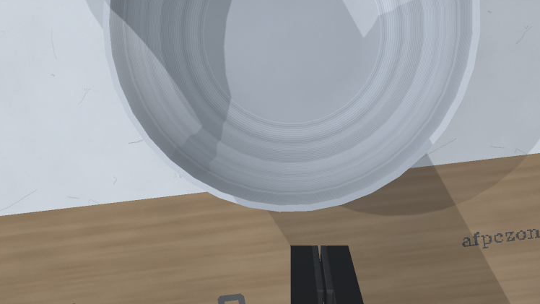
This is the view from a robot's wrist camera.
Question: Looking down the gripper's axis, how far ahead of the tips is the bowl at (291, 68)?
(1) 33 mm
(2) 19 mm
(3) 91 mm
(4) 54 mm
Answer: (3) 91 mm

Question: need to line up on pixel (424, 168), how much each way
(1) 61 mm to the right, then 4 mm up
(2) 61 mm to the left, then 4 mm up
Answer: (1) 61 mm to the right, then 4 mm up

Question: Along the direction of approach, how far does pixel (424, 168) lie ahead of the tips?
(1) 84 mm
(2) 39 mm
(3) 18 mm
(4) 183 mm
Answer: (1) 84 mm

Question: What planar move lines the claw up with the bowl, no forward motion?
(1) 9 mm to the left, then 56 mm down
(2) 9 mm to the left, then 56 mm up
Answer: (2) 9 mm to the left, then 56 mm up

